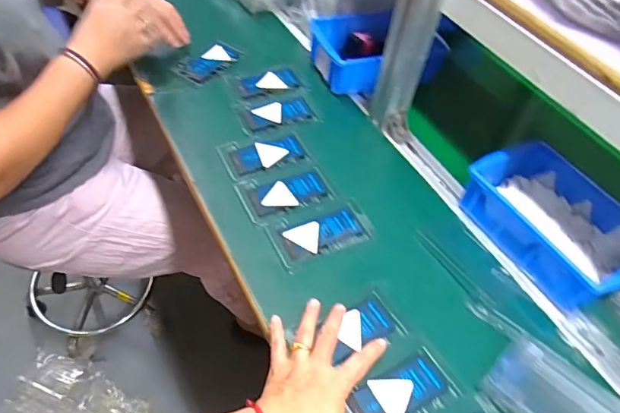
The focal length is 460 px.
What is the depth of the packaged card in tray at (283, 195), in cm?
60.6
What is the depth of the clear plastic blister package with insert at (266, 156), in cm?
64.9
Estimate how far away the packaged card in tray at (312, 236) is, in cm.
57.3
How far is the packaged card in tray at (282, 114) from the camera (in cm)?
70.1
